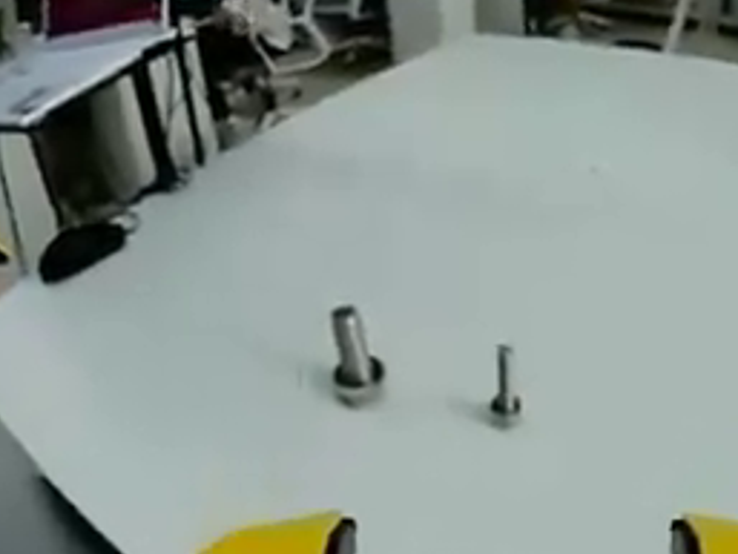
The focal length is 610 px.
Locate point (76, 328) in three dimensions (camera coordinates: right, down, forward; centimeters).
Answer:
(-28.0, 4.9, 53.0)

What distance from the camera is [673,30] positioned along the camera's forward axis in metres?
2.843

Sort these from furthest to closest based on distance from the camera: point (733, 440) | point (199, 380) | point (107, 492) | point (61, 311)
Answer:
point (61, 311)
point (199, 380)
point (107, 492)
point (733, 440)

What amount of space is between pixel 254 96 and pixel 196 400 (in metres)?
2.794

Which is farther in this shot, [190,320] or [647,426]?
[190,320]

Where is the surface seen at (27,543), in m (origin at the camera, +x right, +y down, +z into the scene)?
(-0.242, 0.179, 0.341)

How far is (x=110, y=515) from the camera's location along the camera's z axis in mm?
348

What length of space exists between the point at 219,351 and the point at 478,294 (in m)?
0.212

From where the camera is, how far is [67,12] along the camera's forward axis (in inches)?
33.67

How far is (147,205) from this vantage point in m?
0.736

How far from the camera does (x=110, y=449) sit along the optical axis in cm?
39.8

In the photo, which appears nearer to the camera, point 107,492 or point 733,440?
point 733,440

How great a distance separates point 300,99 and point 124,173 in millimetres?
1439

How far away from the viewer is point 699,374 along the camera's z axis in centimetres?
36.6

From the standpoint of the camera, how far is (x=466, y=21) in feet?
11.996

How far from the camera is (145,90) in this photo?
3.157ft

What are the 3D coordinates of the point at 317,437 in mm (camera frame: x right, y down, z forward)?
(-35, 102, 382)

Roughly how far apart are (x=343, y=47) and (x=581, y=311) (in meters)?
4.258

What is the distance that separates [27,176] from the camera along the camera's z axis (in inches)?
78.92

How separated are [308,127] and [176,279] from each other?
1.261 feet

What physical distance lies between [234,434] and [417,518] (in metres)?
0.141

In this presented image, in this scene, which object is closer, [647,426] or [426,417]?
[647,426]

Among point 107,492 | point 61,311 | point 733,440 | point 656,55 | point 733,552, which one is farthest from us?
point 656,55
